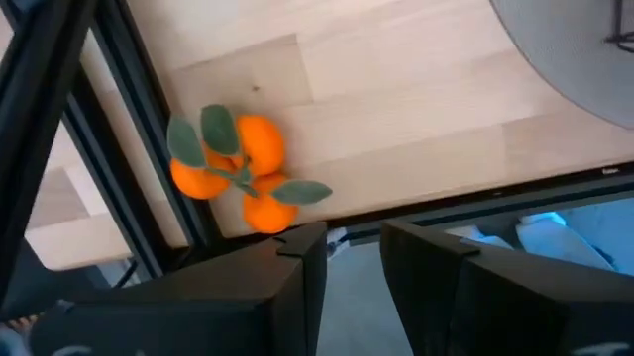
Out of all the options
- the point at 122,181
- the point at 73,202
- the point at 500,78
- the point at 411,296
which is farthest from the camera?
the point at 73,202

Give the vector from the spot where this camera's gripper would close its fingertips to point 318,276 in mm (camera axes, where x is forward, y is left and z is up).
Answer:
(-28, 10, -5)

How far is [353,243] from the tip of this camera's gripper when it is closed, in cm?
14.6

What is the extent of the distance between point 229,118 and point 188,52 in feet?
0.19

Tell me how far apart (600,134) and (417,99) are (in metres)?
0.12

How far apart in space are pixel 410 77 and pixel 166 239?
235 mm

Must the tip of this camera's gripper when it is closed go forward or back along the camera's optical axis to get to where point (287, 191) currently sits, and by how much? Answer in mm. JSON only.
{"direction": "forward", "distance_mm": 117}

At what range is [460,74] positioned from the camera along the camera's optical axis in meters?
0.21

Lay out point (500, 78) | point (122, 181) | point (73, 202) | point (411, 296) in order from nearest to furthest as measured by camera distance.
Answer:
point (411, 296) < point (500, 78) < point (122, 181) < point (73, 202)

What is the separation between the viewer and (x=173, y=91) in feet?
0.81

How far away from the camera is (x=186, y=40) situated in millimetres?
231

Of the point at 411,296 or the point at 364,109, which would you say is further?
the point at 364,109

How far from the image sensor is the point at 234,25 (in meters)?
0.22

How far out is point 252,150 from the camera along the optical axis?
224 millimetres

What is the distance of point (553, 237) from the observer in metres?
0.23

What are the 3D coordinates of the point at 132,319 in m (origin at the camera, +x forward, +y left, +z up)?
(0.036, 0.021, -0.016)

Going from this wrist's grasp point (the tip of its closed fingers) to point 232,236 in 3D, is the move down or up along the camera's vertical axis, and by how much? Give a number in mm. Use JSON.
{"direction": "down", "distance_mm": 29}

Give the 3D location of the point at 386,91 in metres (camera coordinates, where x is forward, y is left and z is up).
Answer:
(0.224, -0.047, 0.063)

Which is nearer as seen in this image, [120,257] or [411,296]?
[411,296]

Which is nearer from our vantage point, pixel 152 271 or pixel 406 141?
pixel 406 141

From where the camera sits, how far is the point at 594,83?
203mm

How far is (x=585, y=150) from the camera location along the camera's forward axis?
21.9 cm

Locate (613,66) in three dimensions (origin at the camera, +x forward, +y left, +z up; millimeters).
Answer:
(199, -184, 72)

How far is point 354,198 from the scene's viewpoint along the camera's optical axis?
0.841ft

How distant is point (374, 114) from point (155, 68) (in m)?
0.17

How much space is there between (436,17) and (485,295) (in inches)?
7.98

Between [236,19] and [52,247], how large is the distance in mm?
281
